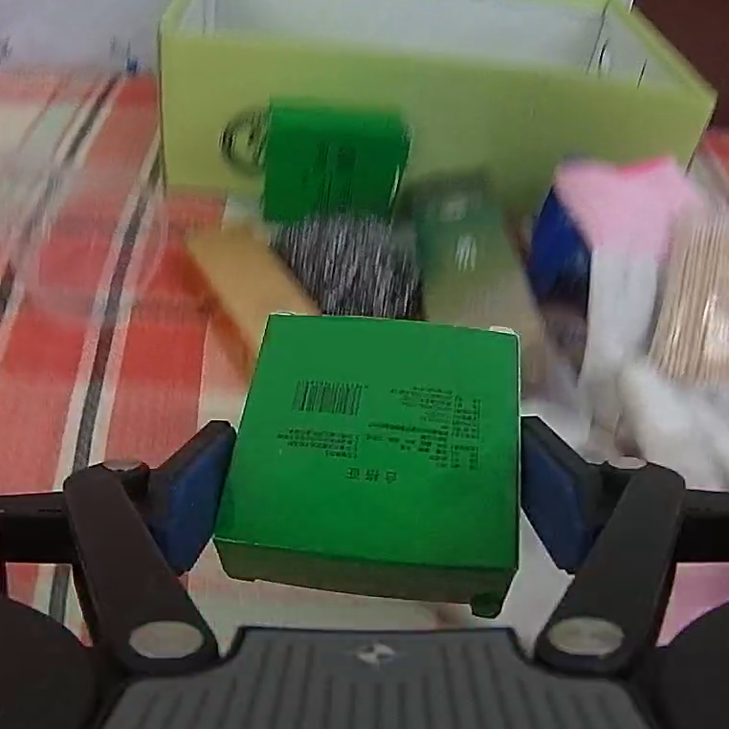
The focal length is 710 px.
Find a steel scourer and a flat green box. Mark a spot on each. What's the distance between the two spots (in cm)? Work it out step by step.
Steel scourer: pixel (349, 263), depth ≈ 27.9 cm
Flat green box: pixel (373, 433), depth ≈ 13.7 cm
Gap in the image plane ≈ 3.4 cm
Depth gap = 27.9 − 13.7 = 14.2 cm
Total distance = √(gap in the image plane² + depth gap²) = √(3.4² + 14.2²) = 14.6 cm
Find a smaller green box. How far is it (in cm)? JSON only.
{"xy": [337, 166], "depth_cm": 32.1}
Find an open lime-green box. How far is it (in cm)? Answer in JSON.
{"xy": [432, 89], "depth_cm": 31.9}
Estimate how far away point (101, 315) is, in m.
0.282
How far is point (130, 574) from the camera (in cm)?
7.0
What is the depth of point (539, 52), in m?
0.473
